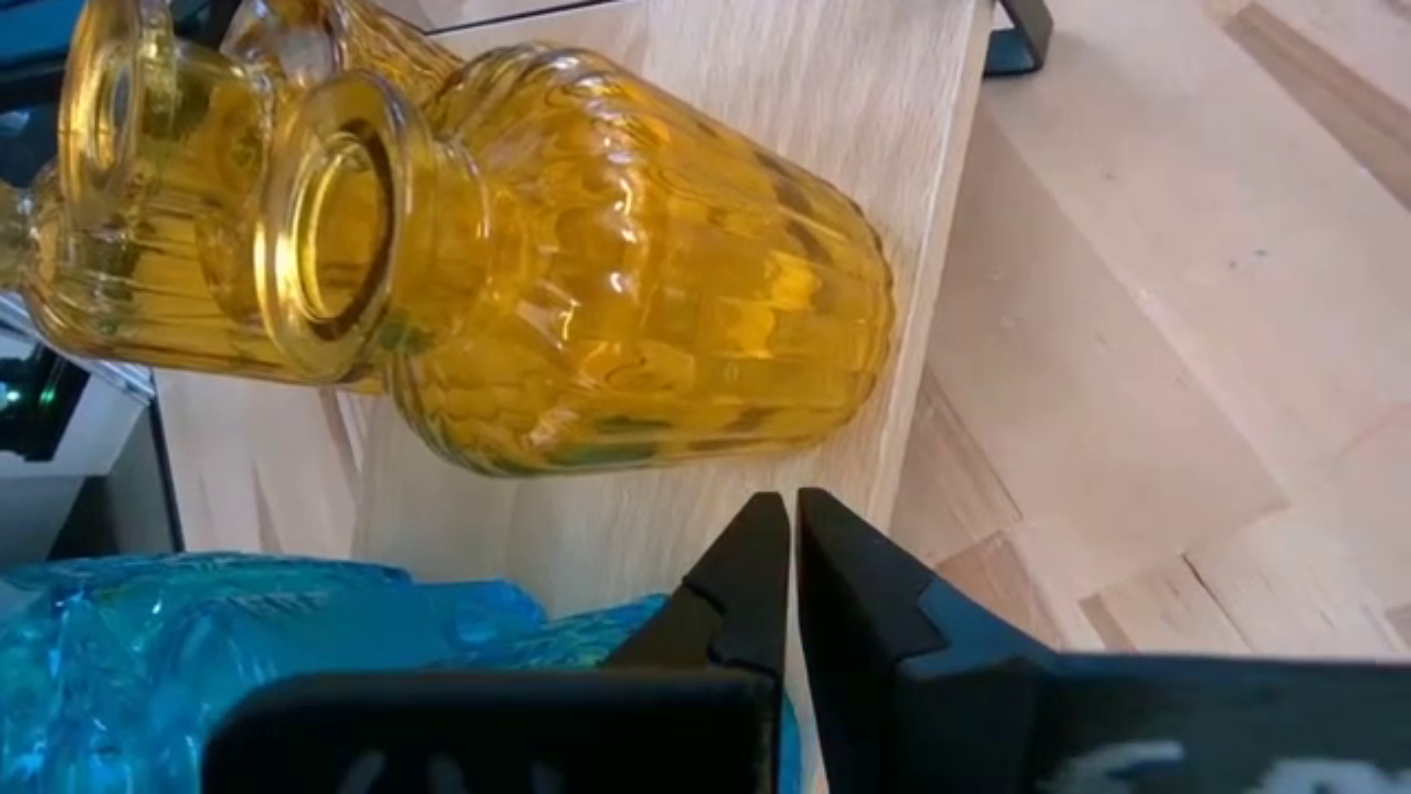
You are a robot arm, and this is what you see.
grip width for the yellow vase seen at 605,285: 5 centimeters.
